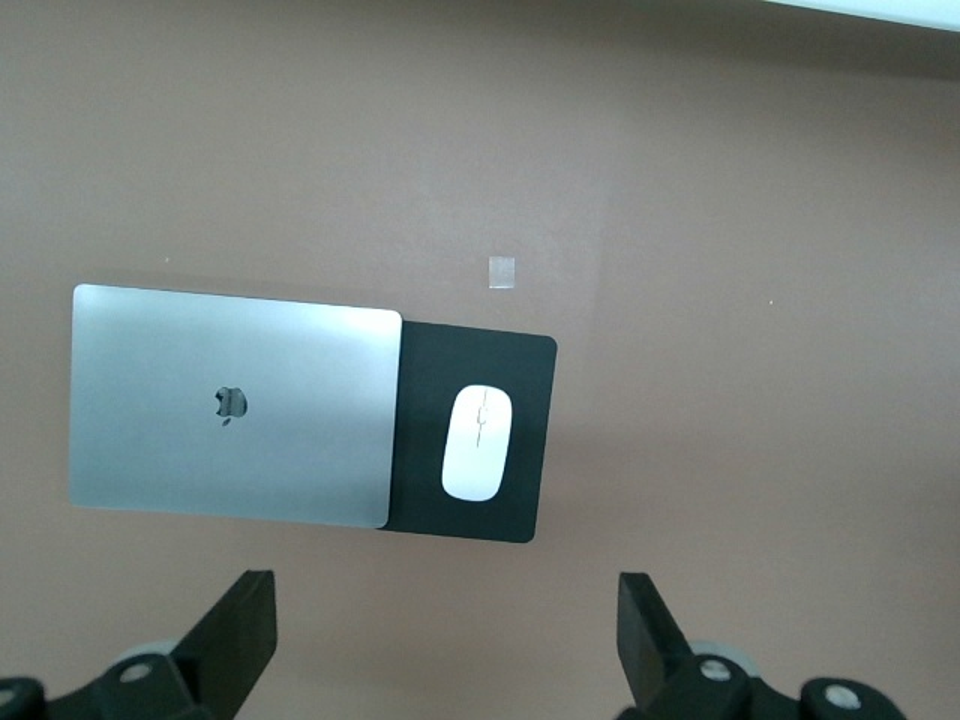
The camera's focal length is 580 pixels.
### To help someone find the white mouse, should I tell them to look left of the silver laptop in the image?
no

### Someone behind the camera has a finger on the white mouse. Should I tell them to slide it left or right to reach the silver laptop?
left

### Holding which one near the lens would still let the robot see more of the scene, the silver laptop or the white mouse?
the white mouse

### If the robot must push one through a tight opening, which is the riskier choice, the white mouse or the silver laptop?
the silver laptop

